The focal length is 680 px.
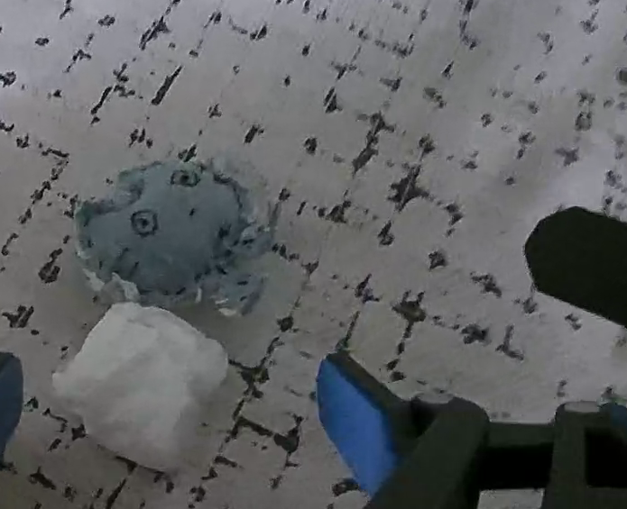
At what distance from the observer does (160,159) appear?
239 millimetres

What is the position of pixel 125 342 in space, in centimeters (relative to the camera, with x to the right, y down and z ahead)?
(-5.2, 2.5, 18.4)

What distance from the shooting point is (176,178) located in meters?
0.22

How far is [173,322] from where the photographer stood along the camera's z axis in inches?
7.56

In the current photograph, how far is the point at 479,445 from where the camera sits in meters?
0.09

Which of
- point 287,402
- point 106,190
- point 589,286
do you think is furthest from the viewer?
point 106,190

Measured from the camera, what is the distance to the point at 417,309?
22.9cm

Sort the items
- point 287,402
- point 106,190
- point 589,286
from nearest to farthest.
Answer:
point 589,286 < point 287,402 < point 106,190

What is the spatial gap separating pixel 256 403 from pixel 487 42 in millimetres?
181

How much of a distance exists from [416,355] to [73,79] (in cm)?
16.5

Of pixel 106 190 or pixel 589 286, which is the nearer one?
pixel 589 286

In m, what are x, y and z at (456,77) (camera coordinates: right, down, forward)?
(0.061, -0.072, 0.268)

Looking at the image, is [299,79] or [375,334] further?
[299,79]

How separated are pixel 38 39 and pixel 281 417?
17.8 centimetres

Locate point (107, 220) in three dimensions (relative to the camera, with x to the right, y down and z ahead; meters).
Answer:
(-0.065, -0.011, 0.206)

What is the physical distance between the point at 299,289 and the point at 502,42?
14.7 centimetres

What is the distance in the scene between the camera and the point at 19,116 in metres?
0.23

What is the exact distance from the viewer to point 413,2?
279mm

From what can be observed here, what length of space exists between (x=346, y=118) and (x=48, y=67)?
120mm

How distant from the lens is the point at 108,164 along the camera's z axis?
23.5cm

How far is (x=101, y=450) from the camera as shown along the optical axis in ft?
0.63

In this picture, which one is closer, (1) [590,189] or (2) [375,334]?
(2) [375,334]

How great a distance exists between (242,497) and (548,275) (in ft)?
0.40
